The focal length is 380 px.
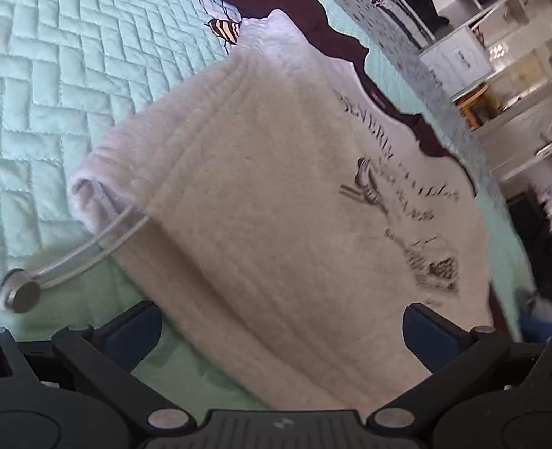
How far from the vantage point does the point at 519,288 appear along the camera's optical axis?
71.4 centimetres

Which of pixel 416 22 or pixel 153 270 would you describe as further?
pixel 416 22

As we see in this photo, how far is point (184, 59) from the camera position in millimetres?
257

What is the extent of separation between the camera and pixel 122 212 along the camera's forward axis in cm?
15.6

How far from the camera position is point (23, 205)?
13.2 centimetres

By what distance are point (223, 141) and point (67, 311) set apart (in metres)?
0.124

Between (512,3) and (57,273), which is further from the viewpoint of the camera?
(512,3)

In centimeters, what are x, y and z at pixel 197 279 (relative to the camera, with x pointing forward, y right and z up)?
(17.4, -3.6, -2.5)

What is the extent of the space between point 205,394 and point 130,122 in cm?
12.7

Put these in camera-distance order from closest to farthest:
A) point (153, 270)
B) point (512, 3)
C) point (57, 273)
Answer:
point (57, 273) → point (153, 270) → point (512, 3)

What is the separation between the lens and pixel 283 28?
0.330 metres

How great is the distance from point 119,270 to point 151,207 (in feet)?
0.099

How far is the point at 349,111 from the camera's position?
0.382m

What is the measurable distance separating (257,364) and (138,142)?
0.380ft

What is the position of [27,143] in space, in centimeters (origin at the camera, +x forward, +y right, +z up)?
(14.3, -11.1, 3.5)

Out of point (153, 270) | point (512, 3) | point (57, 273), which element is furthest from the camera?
point (512, 3)

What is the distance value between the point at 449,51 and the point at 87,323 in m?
2.655

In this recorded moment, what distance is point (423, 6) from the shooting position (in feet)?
7.068

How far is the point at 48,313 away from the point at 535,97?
373.2 centimetres

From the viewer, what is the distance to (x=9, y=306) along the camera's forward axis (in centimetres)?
10.5

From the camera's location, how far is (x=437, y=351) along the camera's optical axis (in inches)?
4.36

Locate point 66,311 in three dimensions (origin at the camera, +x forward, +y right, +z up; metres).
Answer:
(0.128, -0.079, -0.033)

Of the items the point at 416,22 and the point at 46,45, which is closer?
the point at 46,45
